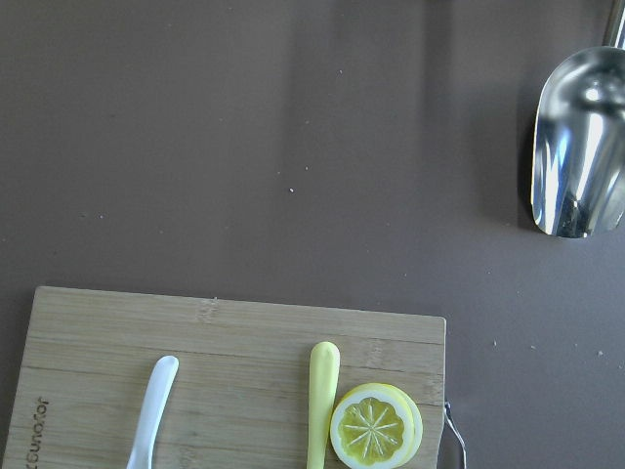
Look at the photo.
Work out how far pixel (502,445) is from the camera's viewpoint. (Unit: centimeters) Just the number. 34.0
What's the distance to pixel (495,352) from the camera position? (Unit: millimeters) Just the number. 354
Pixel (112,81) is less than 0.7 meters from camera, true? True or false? true
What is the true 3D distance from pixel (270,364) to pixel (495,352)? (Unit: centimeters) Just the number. 17.7
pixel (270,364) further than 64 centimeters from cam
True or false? false
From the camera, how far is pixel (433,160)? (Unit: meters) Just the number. 0.387
